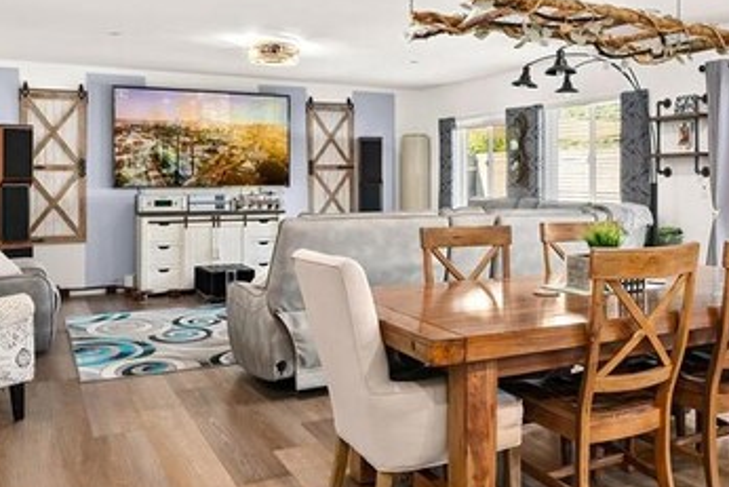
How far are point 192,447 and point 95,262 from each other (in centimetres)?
559

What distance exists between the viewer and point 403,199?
10165 mm

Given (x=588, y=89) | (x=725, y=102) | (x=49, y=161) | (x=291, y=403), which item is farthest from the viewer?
(x=49, y=161)

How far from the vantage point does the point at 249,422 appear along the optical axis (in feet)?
13.3

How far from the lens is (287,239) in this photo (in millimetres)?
4407

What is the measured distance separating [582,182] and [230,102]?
4195mm

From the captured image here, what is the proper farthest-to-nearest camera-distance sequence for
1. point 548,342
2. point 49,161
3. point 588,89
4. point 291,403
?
1. point 49,161
2. point 588,89
3. point 291,403
4. point 548,342

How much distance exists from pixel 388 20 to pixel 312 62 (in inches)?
90.2

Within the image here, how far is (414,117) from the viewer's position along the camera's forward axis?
10302 mm

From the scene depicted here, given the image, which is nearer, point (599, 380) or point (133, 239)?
point (599, 380)

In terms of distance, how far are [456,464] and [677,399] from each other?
1066mm

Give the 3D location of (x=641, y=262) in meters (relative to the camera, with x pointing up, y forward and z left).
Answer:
(-0.06, 2.38, -0.89)

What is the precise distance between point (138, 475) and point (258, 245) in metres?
5.48

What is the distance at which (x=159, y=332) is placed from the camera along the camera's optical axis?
6.47m

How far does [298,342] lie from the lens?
14.5 ft

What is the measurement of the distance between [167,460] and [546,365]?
184 cm

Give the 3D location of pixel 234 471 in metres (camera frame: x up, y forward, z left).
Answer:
(-0.95, 3.43, 0.53)

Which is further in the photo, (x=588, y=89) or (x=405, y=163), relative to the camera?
(x=405, y=163)

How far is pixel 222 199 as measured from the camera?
8.95 metres

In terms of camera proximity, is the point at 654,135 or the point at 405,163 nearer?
the point at 654,135

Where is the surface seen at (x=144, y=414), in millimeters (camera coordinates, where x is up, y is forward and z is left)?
(-871, 4253, 1115)

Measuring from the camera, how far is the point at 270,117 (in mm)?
9307

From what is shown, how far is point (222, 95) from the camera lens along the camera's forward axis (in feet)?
29.6
